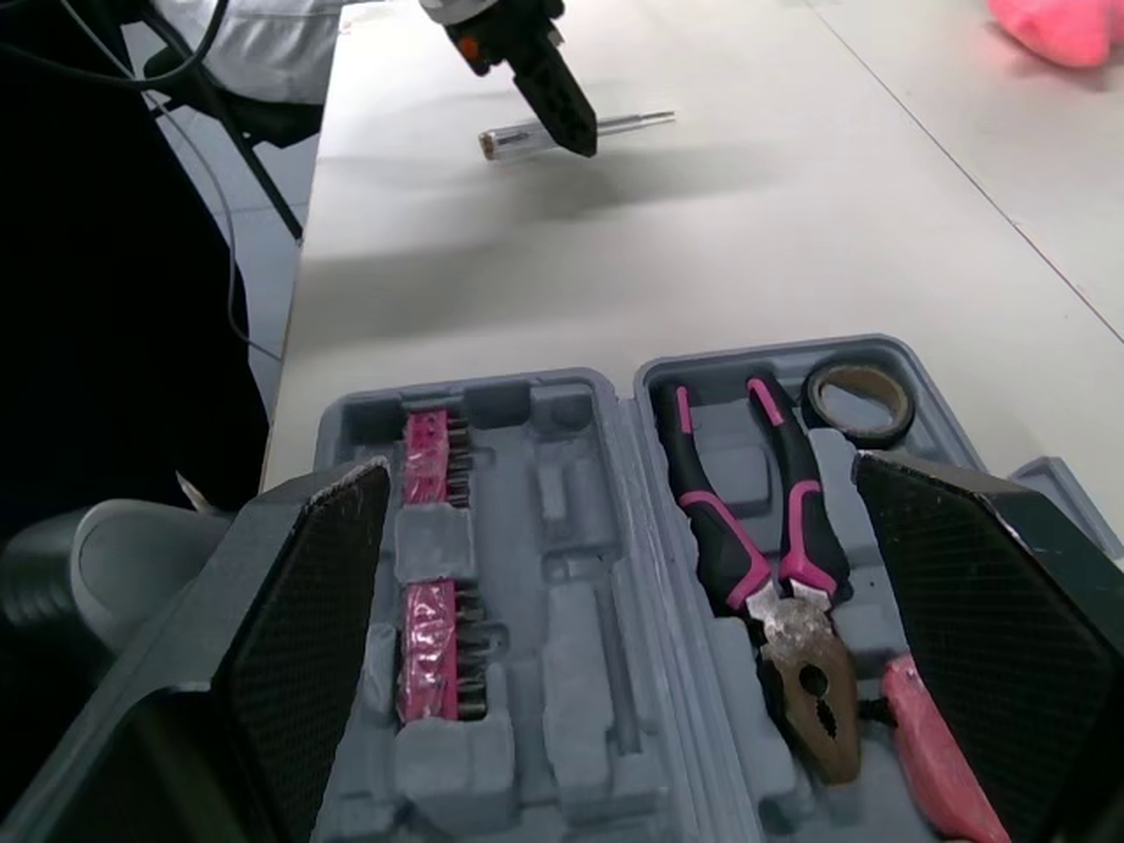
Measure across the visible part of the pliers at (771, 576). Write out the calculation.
Physical size ≈ 4.8 cm
Endpoints: (709, 596), (843, 554)
Size in pixels = √((843 - 709)² + (596 - 554)²) = 140 px
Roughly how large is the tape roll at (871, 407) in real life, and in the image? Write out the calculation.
Physical size ≈ 4.4 cm
Endpoints: (804, 380), (910, 423)
Size in pixels = √((910 - 804)² + (423 - 380)²) = 114 px
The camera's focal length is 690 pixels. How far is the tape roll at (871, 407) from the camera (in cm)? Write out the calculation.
Distance from the camera = focal length × physical size / size in pixels = 690 × 4.4 / 114 = 26.6 cm
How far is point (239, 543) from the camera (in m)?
0.068
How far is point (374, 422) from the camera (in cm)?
28.3
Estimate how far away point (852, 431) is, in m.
0.273
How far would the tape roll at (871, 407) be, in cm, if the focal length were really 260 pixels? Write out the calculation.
Distance from the camera = focal length × physical size / size in pixels = 260 × 4.4 / 114 = 10.0 cm
